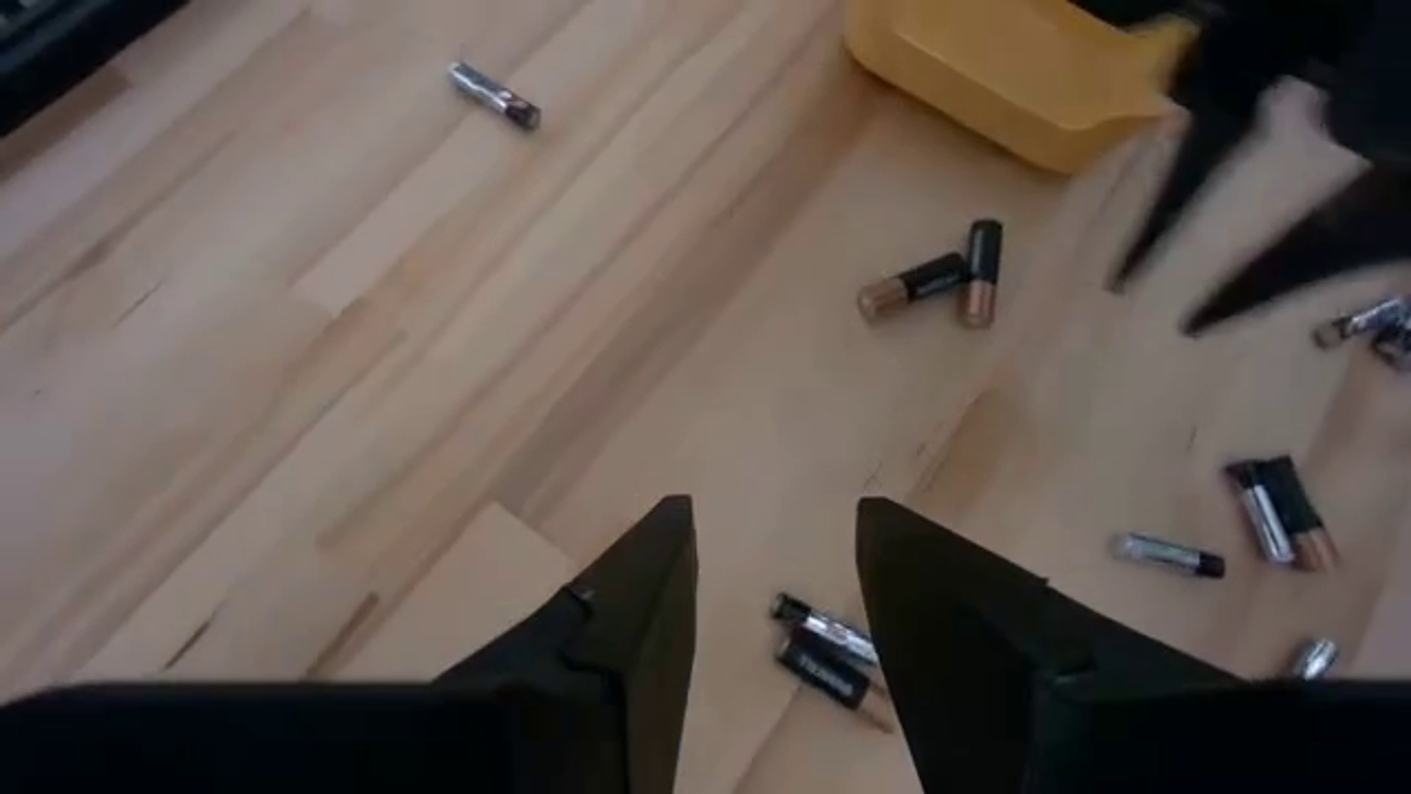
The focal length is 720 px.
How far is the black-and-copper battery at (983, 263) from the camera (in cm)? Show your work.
Physical span ≈ 5.0 cm
Opposite edges: (976, 328), (988, 218)
Apparent span = √((988 − 976)² + (328 − 218)²) = 111 px
Depth = focal length × physical span / apparent span = 720 × 5.0 / 111 = 32.4 cm
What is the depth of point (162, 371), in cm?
26.9
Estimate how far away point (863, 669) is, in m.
0.26
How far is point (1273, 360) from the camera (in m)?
0.33
